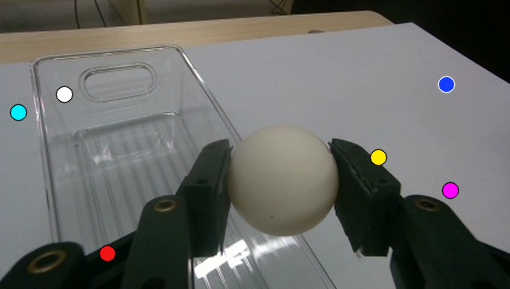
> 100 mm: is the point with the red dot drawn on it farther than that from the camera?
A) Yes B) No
B)
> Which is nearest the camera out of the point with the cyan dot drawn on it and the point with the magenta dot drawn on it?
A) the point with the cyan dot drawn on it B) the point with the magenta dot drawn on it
A)
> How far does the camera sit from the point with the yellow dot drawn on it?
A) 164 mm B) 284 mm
B)
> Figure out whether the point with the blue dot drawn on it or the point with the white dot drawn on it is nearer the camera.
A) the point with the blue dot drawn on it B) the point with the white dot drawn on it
B)
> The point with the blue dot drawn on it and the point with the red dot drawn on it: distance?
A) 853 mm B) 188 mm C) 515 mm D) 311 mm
C)
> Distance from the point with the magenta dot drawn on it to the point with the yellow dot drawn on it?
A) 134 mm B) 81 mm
B)
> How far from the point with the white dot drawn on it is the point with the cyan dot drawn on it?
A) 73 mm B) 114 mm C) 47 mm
A)
